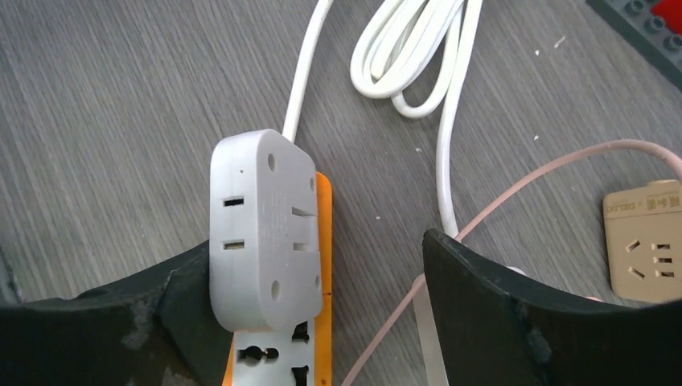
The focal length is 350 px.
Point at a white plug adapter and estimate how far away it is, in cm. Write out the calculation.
Pixel: (264, 239)
Edge pixels: (258, 131), (267, 330)
Span in the image = √((267 − 258)² + (330 − 131)²) = 199 px
Real span ≈ 6.0 cm
Depth = focal length × real span ÷ span in the image = 350 × 6.0 ÷ 199 = 10.6 cm
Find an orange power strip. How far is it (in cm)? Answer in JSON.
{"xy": [325, 362], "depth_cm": 15.3}
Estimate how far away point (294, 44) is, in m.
0.203
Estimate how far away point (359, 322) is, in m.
0.181
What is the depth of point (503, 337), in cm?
7.6
